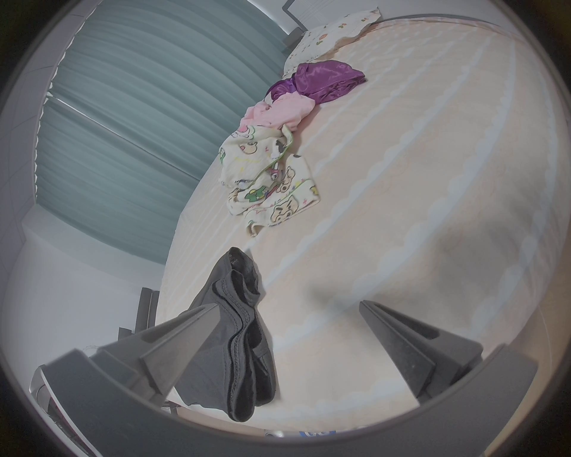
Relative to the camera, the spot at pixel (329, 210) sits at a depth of 168 mm.
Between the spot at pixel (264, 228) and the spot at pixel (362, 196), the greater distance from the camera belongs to the spot at pixel (264, 228).
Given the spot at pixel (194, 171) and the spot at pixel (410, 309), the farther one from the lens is the spot at pixel (194, 171).
